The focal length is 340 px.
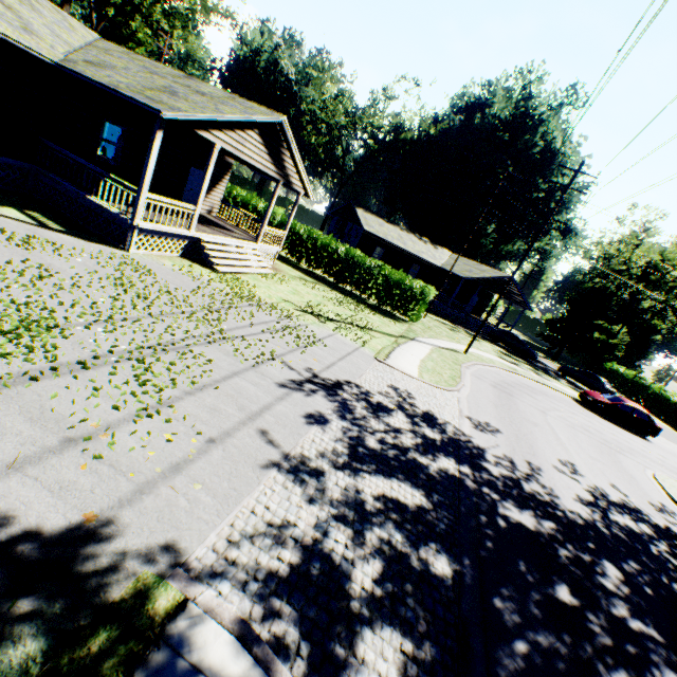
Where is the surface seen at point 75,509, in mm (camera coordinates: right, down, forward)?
(-2824, 1835, 3637)

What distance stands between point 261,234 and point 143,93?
8124 mm

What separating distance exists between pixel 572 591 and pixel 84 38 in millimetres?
23842

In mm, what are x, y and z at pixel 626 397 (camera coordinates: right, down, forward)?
(38214, 7783, 44875)

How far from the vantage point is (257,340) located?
966 cm

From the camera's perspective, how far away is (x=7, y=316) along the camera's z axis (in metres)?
5.92

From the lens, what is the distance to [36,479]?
3734 mm

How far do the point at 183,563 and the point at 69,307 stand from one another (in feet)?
19.8

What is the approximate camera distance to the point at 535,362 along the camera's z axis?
1385 inches

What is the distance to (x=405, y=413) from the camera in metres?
9.41

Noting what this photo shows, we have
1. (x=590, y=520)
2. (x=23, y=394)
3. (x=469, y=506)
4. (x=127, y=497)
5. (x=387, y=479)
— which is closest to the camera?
(x=127, y=497)

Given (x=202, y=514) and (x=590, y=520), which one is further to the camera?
(x=590, y=520)

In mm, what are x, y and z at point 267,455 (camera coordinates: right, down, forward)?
(-1191, 1949, 5645)

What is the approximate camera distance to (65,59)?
1086cm

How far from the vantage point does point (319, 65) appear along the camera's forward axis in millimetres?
43812

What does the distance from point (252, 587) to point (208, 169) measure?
44.0 ft

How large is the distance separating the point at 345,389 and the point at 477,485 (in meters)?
3.87

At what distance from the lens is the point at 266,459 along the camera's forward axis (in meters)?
5.55

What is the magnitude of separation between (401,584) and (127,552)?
334 centimetres

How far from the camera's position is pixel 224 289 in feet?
40.6

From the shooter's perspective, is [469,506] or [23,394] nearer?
[23,394]

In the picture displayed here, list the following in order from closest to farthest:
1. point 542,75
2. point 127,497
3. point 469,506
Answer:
point 127,497 < point 469,506 < point 542,75

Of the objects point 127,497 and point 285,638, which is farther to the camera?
point 127,497
